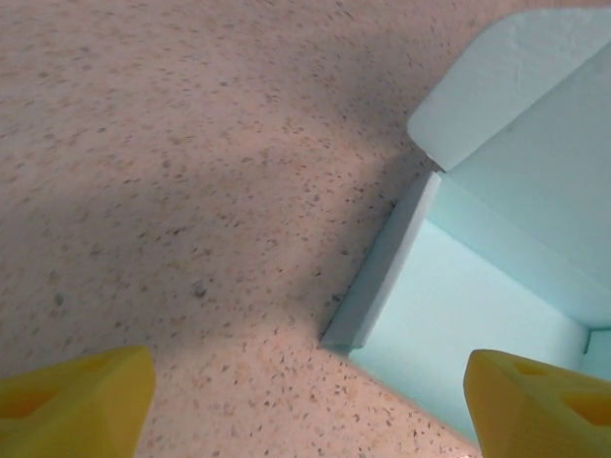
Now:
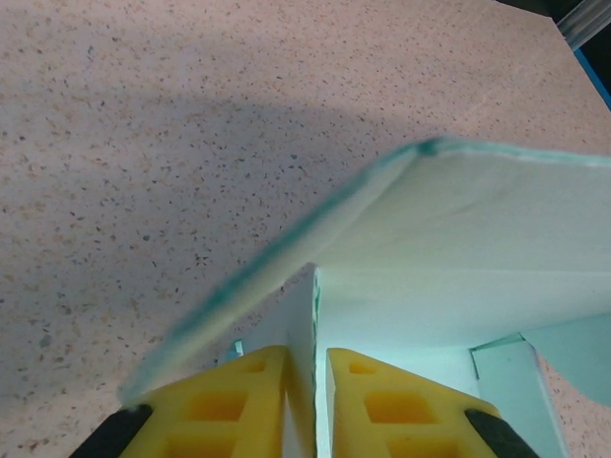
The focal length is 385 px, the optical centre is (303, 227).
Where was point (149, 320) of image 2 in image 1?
[239, 146]
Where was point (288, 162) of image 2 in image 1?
[334, 9]
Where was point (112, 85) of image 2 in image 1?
out of view
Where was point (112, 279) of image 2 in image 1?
[204, 117]
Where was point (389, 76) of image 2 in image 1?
out of view
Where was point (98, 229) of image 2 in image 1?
[184, 80]
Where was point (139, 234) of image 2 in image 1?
[218, 82]
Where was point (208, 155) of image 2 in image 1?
[262, 11]
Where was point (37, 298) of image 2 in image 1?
[153, 134]
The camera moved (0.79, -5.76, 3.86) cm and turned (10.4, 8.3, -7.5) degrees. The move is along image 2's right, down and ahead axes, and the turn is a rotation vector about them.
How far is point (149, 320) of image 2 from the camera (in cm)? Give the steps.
Match in image 1: (239, 146)
Lens distortion: small
With the camera's turn undone = (239, 146) rotated by (-10.4, -8.3, 7.5) degrees = (189, 204)
Shift in y = 204 - 320 = -116 px
Pixels from centre = 204 - 227 = -23 px
Depth = (focal length · move down - pixels from centre · move ahead) / shift = (385 · (-5.76) - (-23) · 3.86) / (-116) = (-2217.6 - (-88.78)) / (-116) = -2128.82 / (-116) = 18.4 cm
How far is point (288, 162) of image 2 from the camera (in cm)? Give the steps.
Match in image 1: (334, 9)
Lens distortion: small
With the camera's turn undone = (334, 9) rotated by (-10.4, -8.3, 7.5) degrees = (299, 96)
Shift in y = 96 - 162 = -66 px
Pixels from centre = 96 - 227 = -131 px
Depth = (focal length · move down - pixels from centre · move ahead) / shift = (385 · (-5.76) - (-131) · 3.86) / (-66) = (-2217.6 - (-505.66)) / (-66) = -1711.94 / (-66) = 25.9 cm
